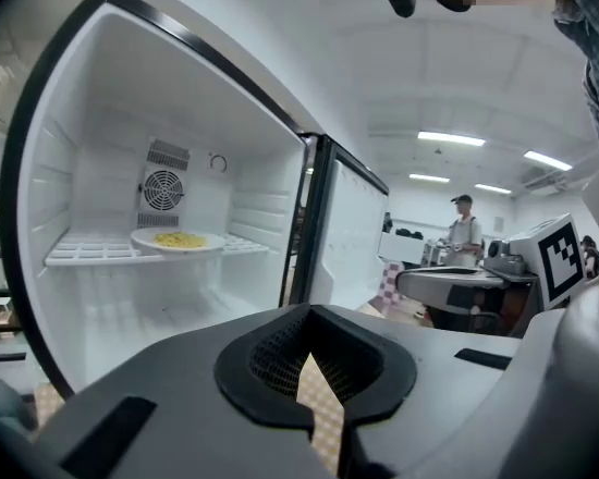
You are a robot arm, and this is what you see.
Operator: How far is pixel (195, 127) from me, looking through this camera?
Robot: 26.0 centimetres
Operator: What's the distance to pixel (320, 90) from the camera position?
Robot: 147.9 centimetres
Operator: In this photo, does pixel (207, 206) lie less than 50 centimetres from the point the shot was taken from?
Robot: Yep
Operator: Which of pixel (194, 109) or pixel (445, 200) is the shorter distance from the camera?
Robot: Pixel (194, 109)
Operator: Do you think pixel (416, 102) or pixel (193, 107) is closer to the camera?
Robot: Pixel (193, 107)
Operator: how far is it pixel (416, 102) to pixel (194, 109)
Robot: 368.1 centimetres
